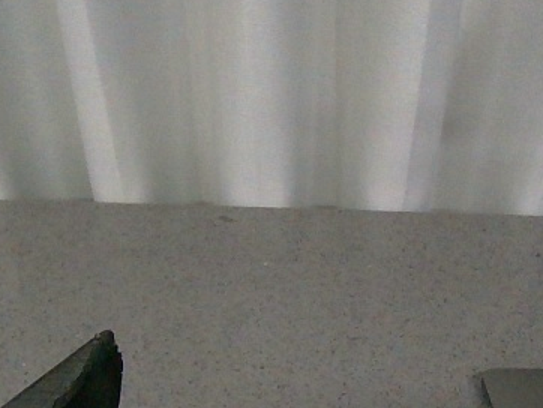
Query: Distance from camera to the spot at pixel (218, 350): does it exceed 34 cm? Reply YES or NO.
Result: YES
Query: I'd like the distance from the camera to the spot at pixel (366, 315).
Result: 47.8 cm from the camera.
Query: Judging by depth only, is the spot at pixel (0, 281) nearer to the viewer than the spot at pixel (272, 215)? Reply YES or NO.
Result: YES
Query: In this picture, how far from the camera is the spot at pixel (38, 338)?
Result: Maybe 45.9 cm.
Query: Report the depth value at the spot at pixel (521, 306).
Result: It's about 48.8 cm away.
